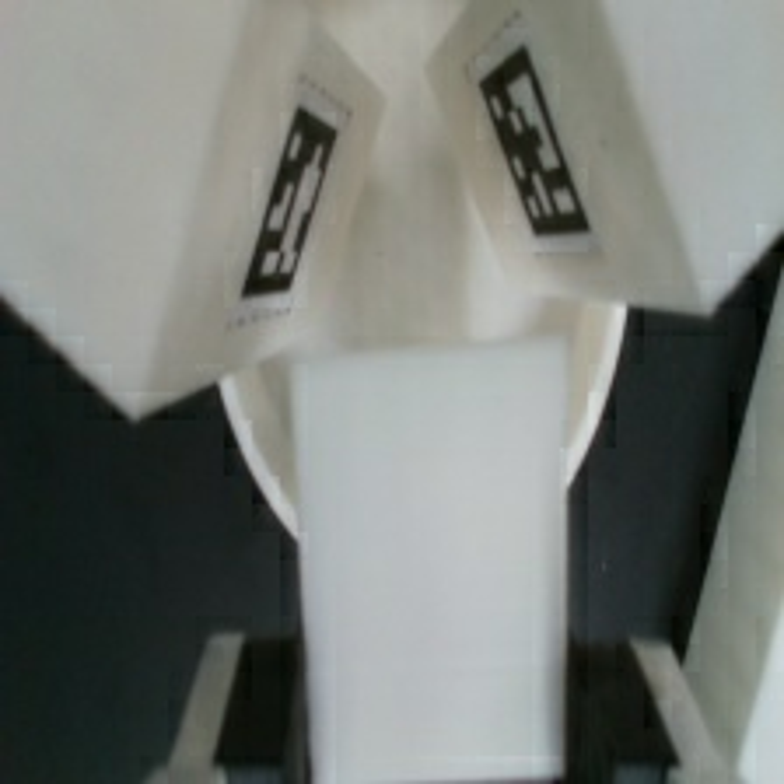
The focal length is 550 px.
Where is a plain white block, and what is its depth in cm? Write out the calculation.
Location: (421, 526)
Endpoints: (302, 561), (565, 561)
Span in pixels = 565 - 302 = 263 px
Real span ~ 3.8 cm
Depth = focal length * real span / span in pixels = 550 * 3.8 / 263 = 7.9 cm
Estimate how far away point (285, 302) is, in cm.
10.9
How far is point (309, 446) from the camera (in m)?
0.08
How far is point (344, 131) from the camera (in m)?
0.11
